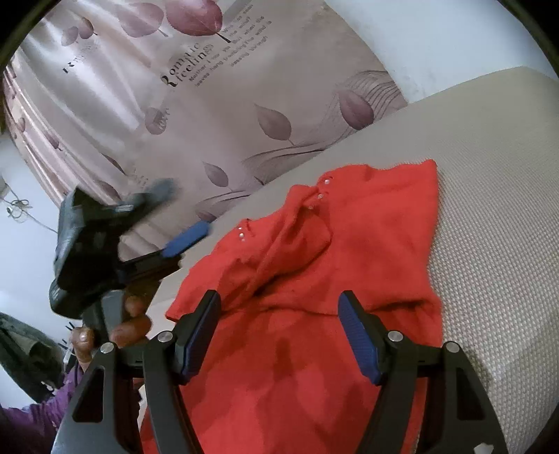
1. Out of the spot at (383,111) and the spot at (416,311), which one is the farther away?
The spot at (383,111)
2. Out of the spot at (406,197) and the spot at (290,75), which one is the farther away?
The spot at (290,75)
3. Out of the spot at (363,243) and the spot at (188,155), which one is the farther away?
The spot at (188,155)
4. For this image, determine the depth of the spot at (210,318). Give it in inches.
3.8 inches
5. how far is it the spot at (210,318) to the spot at (363,243)
Give it in inches.
4.7 inches
